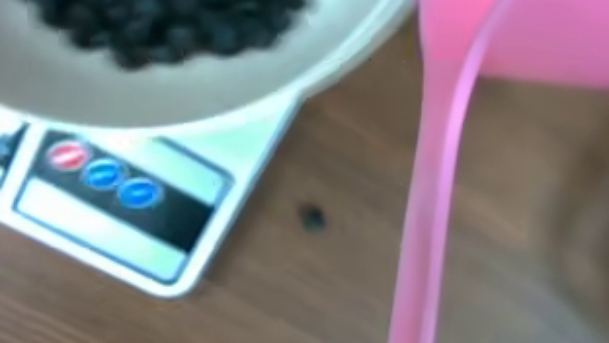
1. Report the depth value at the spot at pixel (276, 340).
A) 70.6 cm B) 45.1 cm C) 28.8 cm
C) 28.8 cm
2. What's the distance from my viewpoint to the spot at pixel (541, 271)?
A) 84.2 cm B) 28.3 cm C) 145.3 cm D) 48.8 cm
B) 28.3 cm
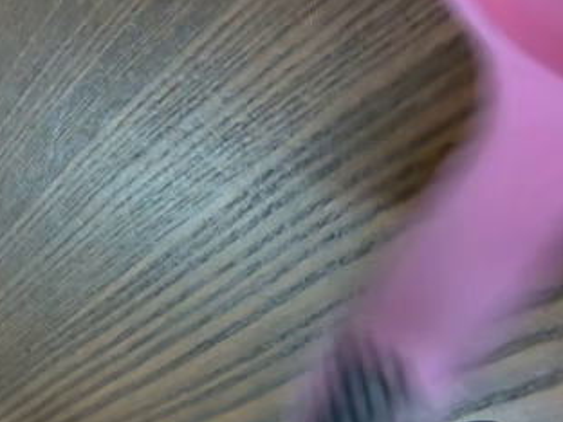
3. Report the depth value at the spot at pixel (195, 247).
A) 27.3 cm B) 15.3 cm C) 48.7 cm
B) 15.3 cm
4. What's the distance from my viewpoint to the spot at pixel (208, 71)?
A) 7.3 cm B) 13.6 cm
B) 13.6 cm
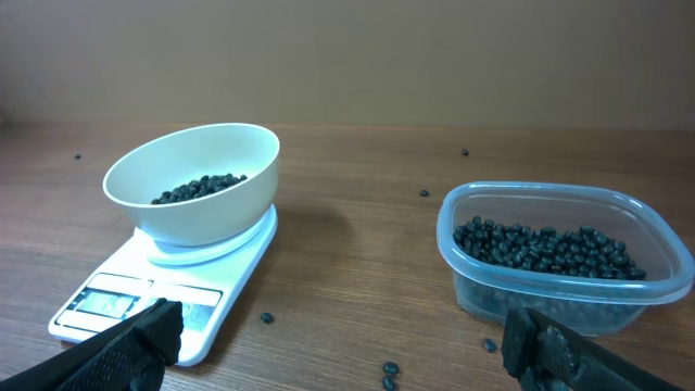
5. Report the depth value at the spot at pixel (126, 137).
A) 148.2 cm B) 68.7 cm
B) 68.7 cm
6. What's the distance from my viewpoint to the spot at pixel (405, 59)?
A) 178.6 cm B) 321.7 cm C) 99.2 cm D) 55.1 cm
D) 55.1 cm
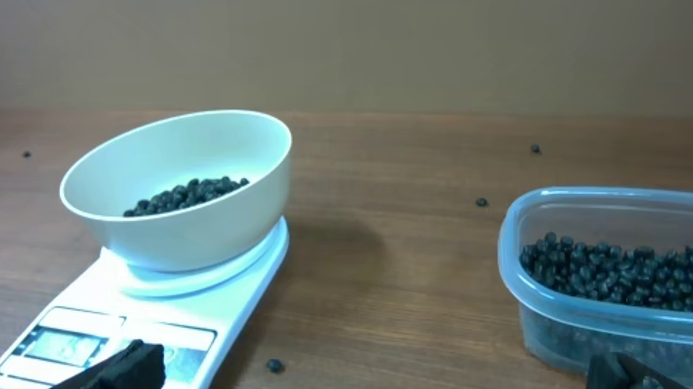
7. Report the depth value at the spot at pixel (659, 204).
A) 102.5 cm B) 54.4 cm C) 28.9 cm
C) 28.9 cm
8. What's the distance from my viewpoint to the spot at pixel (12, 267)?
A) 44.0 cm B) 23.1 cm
A) 44.0 cm
